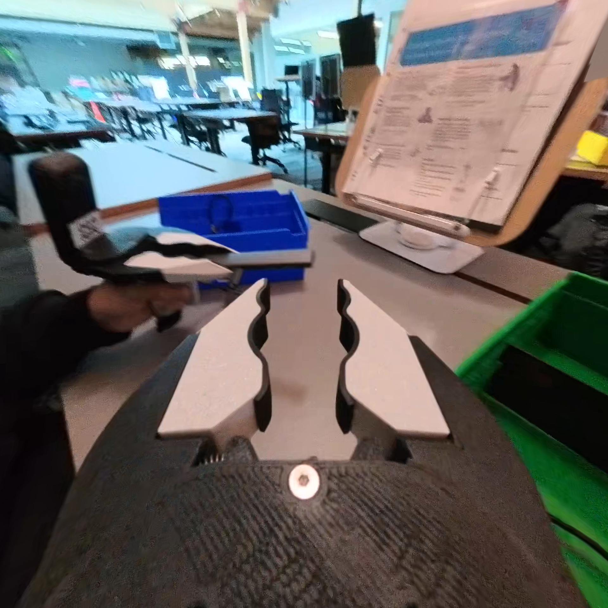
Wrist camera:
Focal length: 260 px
Q1. If I'm looking through this camera, how far away is the blue bin located at column 250, row 220? Report lengths in inches.
A1. 22.6

Q2. Quick sanity check: the point at column 239, row 600 more than 0.64 inches out from the camera?
A2. yes

Q3. Nearer to camera: the point at column 441, row 57, or the point at column 472, row 346?
A3. point at column 472, row 346

Q4. How far from the camera would you say the point at column 67, row 214 is? Report lengths in inches.
A4. 9.4

